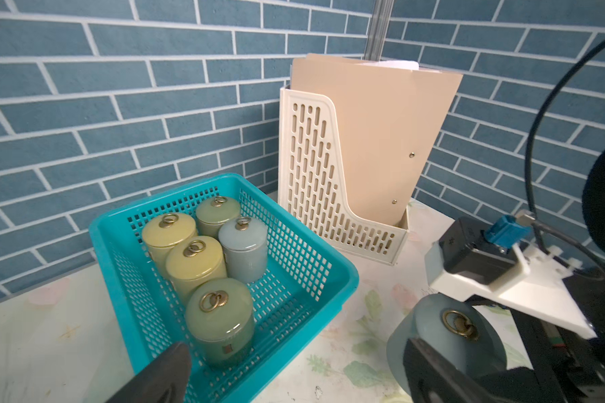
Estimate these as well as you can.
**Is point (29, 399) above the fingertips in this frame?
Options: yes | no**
no

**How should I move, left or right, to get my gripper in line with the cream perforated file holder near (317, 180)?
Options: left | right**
right

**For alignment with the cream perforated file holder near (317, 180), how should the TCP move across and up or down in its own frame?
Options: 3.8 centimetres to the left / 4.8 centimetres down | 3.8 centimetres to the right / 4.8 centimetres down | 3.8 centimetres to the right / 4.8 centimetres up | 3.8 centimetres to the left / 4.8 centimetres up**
3.8 centimetres to the right / 4.8 centimetres down

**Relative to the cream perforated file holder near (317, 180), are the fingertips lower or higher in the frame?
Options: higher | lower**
lower

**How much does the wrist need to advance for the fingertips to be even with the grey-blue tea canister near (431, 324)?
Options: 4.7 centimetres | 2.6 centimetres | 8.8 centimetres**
8.8 centimetres

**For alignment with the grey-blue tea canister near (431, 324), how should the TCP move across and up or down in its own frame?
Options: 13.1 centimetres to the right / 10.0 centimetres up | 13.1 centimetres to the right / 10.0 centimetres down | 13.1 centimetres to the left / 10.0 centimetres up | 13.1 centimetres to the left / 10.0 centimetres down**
13.1 centimetres to the right / 10.0 centimetres down

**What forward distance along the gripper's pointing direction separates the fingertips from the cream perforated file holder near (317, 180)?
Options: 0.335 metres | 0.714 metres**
0.335 metres

